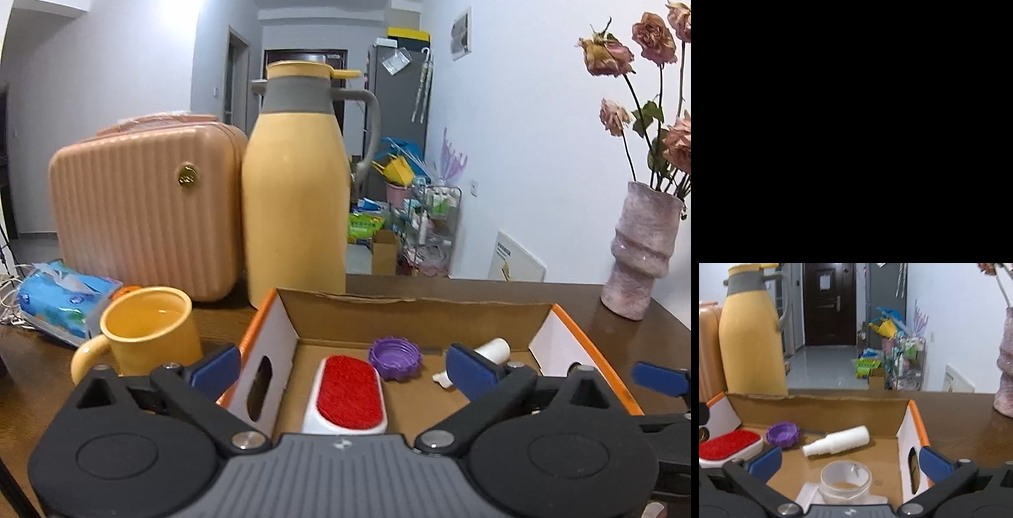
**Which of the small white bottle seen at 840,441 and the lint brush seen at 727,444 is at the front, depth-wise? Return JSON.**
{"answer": "lint brush"}

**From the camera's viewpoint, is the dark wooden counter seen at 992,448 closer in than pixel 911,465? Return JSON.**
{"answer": false}

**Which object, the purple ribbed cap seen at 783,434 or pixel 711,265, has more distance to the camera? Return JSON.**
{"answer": "pixel 711,265"}

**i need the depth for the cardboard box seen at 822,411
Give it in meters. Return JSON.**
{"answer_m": 0.325}

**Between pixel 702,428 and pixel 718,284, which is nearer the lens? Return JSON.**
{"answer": "pixel 702,428"}

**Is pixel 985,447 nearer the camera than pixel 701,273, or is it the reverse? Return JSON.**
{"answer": "pixel 985,447"}

